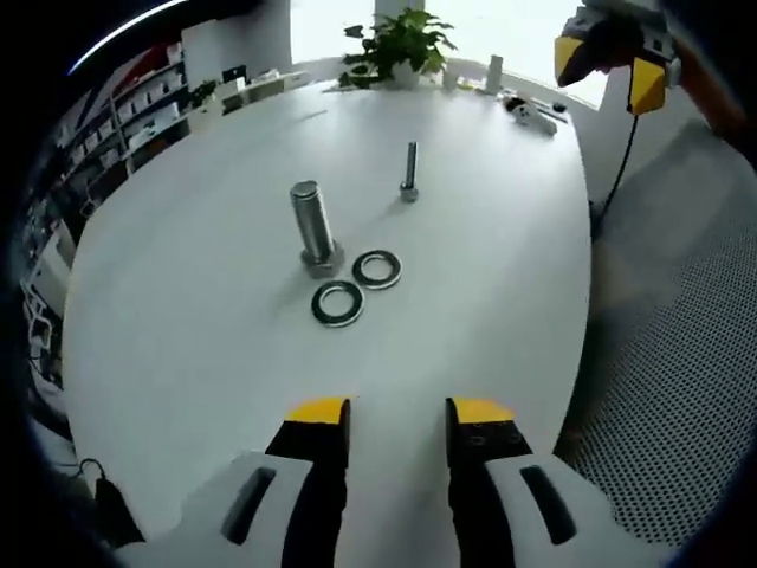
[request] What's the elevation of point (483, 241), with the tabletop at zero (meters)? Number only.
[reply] 0.000
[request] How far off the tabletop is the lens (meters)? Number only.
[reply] 0.139
